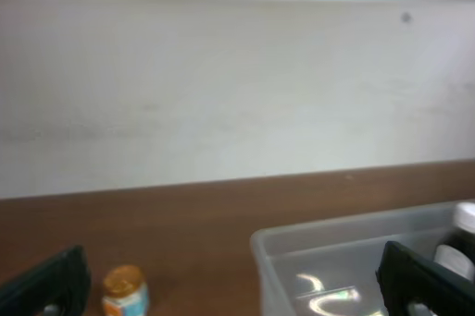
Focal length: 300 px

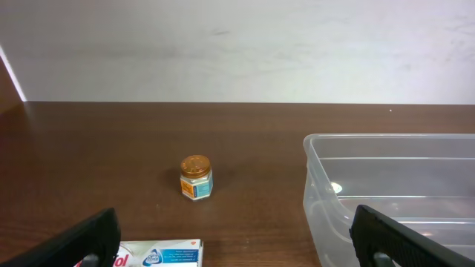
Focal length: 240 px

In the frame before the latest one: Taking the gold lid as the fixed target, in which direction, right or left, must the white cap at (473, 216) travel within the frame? Left.
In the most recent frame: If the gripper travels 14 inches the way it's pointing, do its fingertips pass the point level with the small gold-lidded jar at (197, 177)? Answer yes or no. Yes.
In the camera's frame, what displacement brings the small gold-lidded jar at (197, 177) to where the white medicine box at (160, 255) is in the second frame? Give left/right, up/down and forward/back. 0.8 inches left / 2.3 inches down / 3.6 inches back.
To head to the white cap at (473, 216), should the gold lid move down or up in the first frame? Up.
